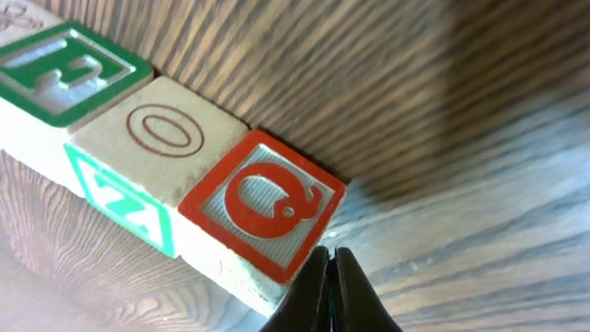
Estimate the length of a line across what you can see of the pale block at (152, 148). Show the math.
Physical size ≈ 4.2 cm
Opposite edges: (110, 217), (188, 90)
Apparent size = √((188 - 110)² + (217 - 90)²) = 149 px
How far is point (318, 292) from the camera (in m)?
0.068
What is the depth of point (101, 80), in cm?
8.9
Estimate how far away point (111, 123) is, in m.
0.084
